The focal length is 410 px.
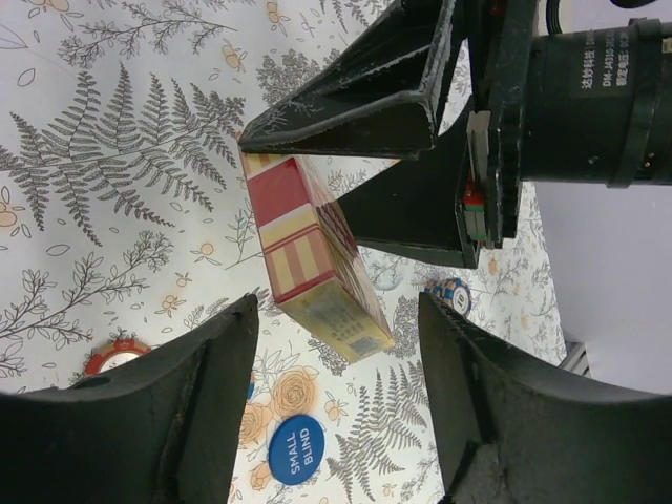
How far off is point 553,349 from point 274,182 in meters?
0.61

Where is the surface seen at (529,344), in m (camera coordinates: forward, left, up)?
(0.556, -0.255, -0.125)

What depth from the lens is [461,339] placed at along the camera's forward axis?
0.329 ft

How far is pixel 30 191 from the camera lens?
0.21m

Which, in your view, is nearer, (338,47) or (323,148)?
(323,148)

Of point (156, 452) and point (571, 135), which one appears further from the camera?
point (571, 135)

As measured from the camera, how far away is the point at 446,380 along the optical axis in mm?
110

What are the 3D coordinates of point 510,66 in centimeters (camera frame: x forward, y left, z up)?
(13.6, -5.6, 6.2)

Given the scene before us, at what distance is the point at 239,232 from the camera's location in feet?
0.95

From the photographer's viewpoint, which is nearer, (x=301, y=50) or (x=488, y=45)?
(x=488, y=45)

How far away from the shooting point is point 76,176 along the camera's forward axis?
8.92 inches

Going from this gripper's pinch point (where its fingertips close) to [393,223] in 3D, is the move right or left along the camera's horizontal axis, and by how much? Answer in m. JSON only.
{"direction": "right", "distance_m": 0.028}

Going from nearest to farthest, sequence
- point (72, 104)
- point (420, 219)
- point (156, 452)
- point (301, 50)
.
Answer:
point (156, 452), point (420, 219), point (72, 104), point (301, 50)

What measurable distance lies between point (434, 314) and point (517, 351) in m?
0.03

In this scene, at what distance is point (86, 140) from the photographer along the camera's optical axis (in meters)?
0.23

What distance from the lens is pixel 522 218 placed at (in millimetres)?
589

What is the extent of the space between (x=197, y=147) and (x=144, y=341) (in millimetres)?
129

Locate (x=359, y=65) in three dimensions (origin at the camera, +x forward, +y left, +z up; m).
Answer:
(0.147, -0.006, 0.068)

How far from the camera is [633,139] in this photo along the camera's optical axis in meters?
0.14

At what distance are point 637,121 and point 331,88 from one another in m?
0.10

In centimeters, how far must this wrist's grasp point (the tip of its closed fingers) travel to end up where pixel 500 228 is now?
7.8

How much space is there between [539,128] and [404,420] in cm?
31.6

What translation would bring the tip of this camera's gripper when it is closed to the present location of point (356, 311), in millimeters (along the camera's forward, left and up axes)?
(-10, -7, 0)

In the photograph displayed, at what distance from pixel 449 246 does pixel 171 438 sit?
0.490 ft

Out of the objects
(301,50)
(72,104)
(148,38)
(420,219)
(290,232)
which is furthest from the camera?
(301,50)

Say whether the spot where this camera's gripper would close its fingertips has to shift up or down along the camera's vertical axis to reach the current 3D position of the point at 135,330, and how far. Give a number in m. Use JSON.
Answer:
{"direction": "down", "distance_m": 0.026}

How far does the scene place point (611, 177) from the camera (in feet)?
0.50
